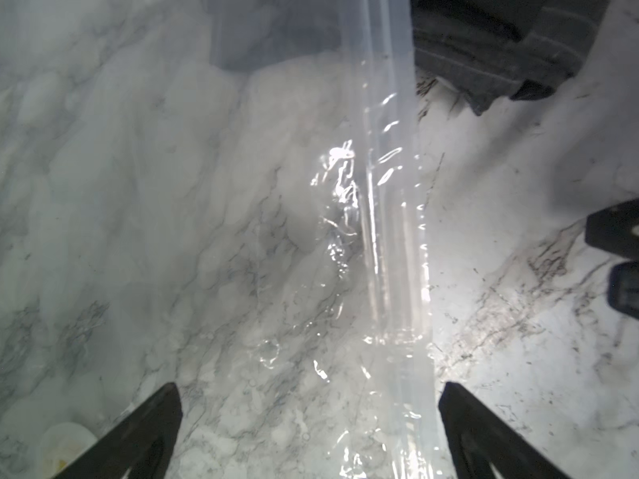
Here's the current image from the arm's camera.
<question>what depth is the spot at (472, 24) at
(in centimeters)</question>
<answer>The spot at (472, 24) sits about 12.5 centimeters away.</answer>
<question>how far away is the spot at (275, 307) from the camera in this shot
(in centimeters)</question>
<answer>Somewhere near 16.8 centimeters.</answer>
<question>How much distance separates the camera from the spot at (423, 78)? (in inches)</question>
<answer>6.4 inches, roughly.</answer>
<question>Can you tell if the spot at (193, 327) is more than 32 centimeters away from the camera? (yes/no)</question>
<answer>No</answer>
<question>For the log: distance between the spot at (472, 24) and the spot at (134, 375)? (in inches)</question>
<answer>Just about 10.6 inches.</answer>
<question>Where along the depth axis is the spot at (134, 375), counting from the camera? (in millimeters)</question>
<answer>Roughly 176 millimeters.</answer>
